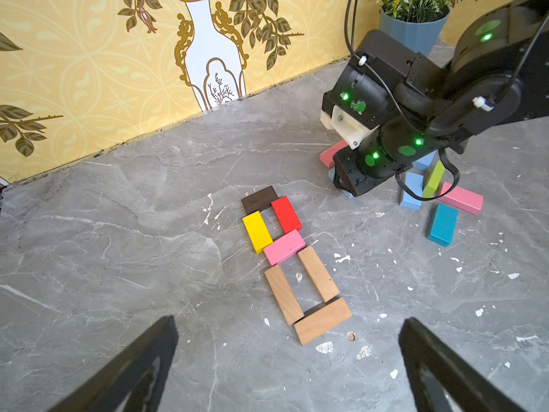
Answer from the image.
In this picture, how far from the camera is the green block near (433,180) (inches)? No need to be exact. Approximately 14 in.
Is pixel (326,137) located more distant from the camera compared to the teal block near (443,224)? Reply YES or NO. YES.
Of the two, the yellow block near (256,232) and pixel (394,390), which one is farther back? The yellow block near (256,232).
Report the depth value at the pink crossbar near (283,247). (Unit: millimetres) Approximately 351 mm.
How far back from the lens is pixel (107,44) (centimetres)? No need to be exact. Approximately 42 cm.
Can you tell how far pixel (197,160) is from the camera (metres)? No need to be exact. Approximately 0.48 m.
